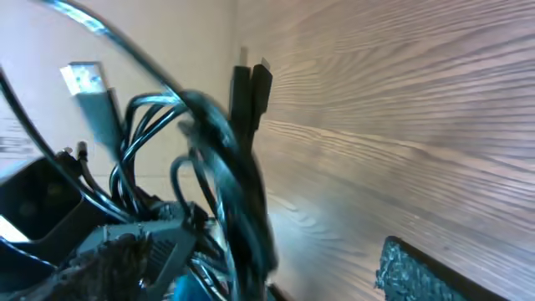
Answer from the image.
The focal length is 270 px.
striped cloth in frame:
no
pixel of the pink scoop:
pink scoop not found
the silver flat plug @ 88,80 left/right of gripper:
left
